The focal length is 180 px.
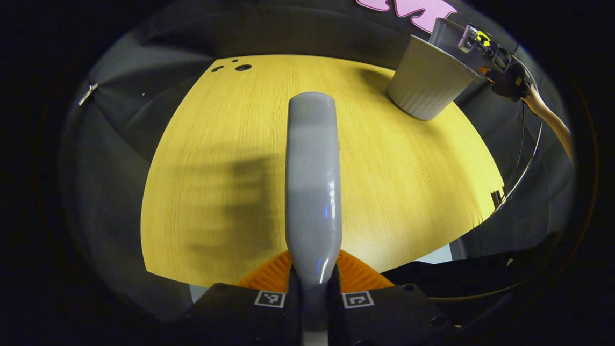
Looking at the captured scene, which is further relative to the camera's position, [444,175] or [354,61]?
[354,61]

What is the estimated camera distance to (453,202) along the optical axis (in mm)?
291

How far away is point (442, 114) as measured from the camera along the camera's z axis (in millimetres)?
457

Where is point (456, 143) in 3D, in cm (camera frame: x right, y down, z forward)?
(47.5, -10.7, 39.1)

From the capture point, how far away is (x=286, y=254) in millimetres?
118

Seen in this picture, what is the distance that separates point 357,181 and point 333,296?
0.236 meters

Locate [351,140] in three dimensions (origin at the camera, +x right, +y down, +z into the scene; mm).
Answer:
(86, -73, 325)

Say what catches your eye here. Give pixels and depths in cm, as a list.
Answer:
- broom (312,180): 10.5 cm

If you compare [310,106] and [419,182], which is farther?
[419,182]

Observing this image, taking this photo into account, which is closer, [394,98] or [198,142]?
[198,142]

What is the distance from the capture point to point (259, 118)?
322mm

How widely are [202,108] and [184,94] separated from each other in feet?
0.633

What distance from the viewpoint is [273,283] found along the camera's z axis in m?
0.079

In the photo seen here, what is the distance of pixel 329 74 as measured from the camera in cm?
44.1

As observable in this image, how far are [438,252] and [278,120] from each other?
1.737 m

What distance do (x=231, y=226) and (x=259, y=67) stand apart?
49.7 cm

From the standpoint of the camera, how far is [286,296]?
0.062m

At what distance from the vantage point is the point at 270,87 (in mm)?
374
